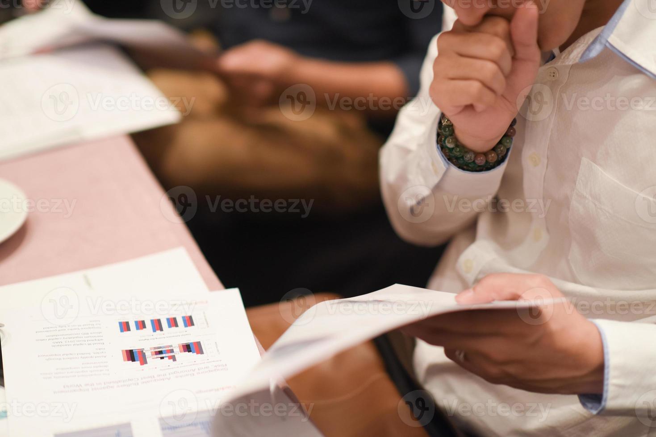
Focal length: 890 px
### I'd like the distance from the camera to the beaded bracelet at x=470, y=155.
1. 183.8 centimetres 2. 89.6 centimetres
2.

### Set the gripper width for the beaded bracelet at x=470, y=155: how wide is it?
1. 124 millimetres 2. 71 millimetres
2.

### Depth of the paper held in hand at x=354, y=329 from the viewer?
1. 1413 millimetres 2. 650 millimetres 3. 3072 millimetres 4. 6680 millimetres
2.

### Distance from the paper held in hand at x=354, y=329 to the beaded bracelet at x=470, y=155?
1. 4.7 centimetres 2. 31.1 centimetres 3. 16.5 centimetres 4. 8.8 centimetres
2.

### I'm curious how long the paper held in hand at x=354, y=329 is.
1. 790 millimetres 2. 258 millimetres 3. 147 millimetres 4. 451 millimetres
2.

